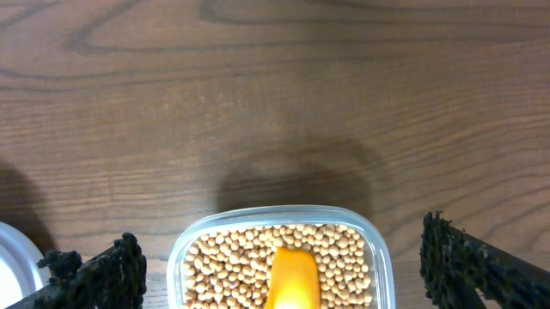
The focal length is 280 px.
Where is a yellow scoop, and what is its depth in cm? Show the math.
Location: (295, 294)
Opposite edges: (271, 278), (317, 278)
Apparent span = 317 - 271 = 46 px
Physical span ≈ 3.3 cm
Depth = focal length · physical span / apparent span = 280 · 3.3 / 46 = 20.1 cm
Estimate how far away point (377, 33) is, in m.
0.26
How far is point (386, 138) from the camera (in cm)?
26.0
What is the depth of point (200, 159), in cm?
27.1
